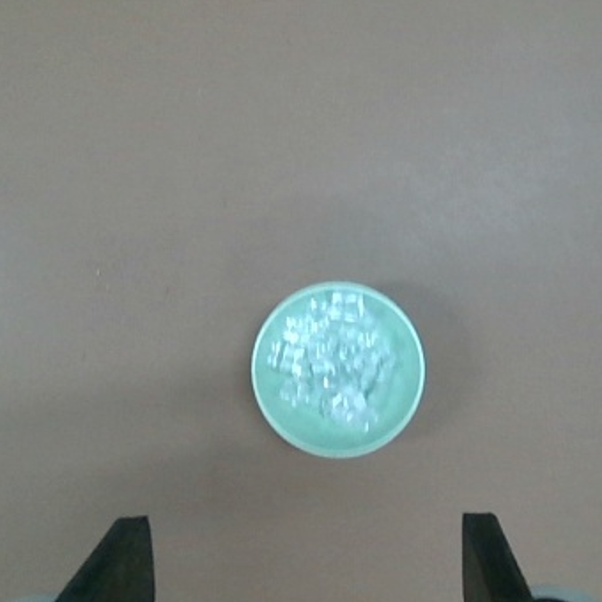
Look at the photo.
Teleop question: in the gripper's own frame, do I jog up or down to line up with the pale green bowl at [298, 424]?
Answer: Down.
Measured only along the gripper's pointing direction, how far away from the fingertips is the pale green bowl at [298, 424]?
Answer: ~0.381m.
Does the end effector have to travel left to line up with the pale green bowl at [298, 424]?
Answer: Yes.
